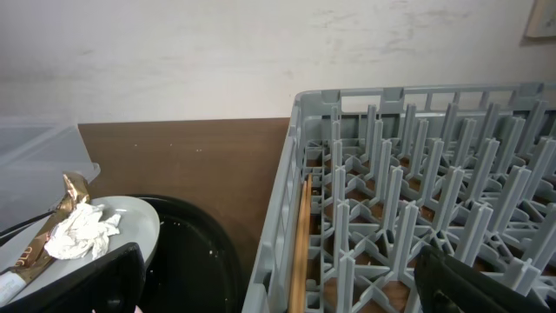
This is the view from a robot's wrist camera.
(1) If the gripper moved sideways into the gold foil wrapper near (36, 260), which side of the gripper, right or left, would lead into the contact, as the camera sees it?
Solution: Left
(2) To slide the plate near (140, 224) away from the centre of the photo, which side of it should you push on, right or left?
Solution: Right
